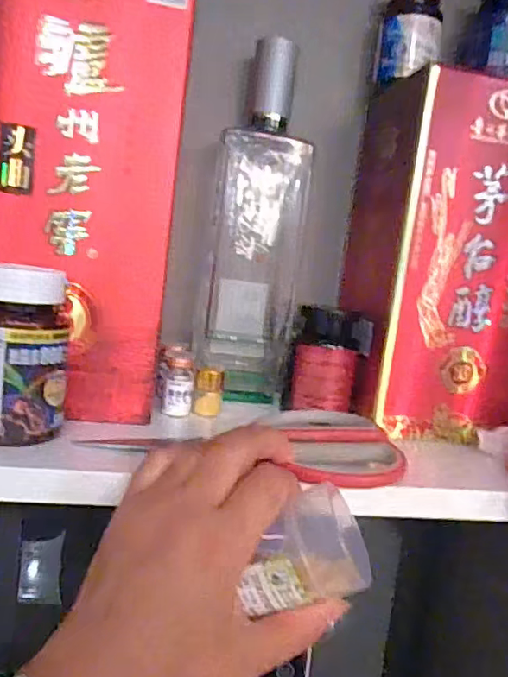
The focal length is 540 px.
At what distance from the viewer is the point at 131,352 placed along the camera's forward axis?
345mm

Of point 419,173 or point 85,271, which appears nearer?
point 85,271

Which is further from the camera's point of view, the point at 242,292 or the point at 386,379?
the point at 242,292

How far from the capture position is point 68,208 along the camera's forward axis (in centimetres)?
32.1

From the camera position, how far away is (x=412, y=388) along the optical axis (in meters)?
0.39

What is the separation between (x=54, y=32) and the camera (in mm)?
309

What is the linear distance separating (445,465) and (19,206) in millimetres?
326

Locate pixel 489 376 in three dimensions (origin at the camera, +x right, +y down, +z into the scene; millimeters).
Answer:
(172, 28, 395)

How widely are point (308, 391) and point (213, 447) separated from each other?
0.479ft

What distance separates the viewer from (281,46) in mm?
414

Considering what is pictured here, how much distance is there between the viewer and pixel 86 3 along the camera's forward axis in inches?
12.22

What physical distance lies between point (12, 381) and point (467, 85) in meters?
0.34

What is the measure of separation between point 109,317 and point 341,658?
1.600 ft

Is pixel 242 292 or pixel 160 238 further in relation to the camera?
pixel 242 292

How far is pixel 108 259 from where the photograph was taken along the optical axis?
331mm

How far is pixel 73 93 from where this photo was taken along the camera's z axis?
0.32 m

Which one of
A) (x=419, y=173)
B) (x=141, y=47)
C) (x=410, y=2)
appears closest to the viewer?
(x=141, y=47)

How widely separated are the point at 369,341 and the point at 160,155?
20.3 centimetres

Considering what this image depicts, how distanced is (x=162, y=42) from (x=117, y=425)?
234 millimetres

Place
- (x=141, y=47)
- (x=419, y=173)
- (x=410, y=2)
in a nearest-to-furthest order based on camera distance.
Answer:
(x=141, y=47) → (x=419, y=173) → (x=410, y=2)

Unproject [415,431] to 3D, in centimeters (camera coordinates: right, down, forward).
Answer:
(11.7, 6.7, 39.2)

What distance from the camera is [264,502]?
25.0 cm

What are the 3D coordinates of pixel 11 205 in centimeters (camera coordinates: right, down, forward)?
(-14.2, -7.8, 31.6)
